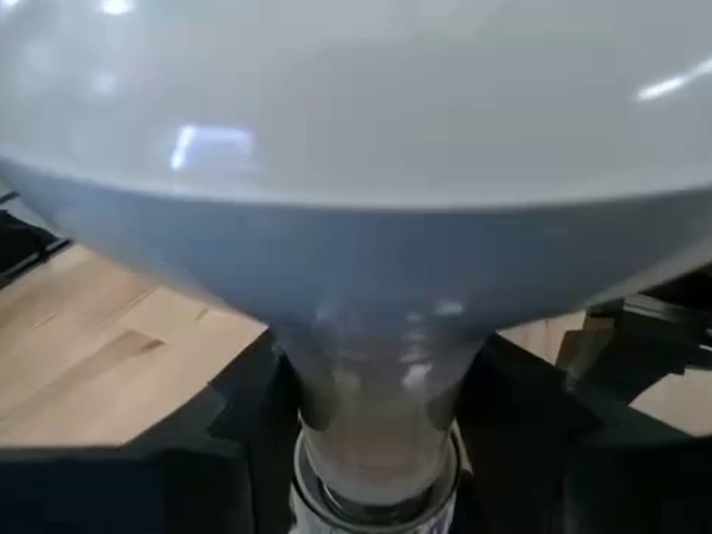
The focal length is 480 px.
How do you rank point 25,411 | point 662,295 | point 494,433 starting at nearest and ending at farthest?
point 494,433
point 662,295
point 25,411

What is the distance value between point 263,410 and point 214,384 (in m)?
0.011

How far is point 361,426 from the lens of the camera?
0.081 meters

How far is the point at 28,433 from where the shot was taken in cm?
20.7

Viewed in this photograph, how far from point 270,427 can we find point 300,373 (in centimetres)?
1.1

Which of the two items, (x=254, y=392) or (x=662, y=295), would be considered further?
(x=662, y=295)

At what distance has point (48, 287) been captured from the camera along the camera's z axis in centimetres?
29.4

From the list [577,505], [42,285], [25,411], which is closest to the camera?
[577,505]

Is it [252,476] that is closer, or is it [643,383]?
[252,476]

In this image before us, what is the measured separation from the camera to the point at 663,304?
15.5 cm

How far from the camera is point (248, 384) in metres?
0.071

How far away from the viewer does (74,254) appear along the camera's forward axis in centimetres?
32.5

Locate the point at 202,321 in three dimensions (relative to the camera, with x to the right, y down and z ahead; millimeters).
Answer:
(-87, 31, 266)

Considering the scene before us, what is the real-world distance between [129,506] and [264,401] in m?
0.034

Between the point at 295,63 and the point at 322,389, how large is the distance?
0.168 ft

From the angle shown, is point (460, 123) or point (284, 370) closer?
point (460, 123)

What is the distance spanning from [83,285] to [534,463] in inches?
11.82

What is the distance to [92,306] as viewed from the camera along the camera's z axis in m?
0.278

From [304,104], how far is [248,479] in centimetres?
4.5

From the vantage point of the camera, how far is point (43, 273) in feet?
1.003

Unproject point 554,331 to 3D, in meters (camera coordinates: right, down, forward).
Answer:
(0.100, 0.033, 0.249)

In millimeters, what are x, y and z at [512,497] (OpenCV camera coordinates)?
(24, 36, 76)

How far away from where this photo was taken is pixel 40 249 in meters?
0.328
